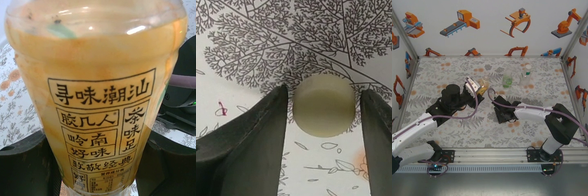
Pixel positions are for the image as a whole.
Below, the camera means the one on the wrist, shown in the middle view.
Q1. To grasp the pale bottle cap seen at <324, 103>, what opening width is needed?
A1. Roughly 1.1 in.

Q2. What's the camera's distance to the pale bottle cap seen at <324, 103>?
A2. Estimated at 5.5 in.

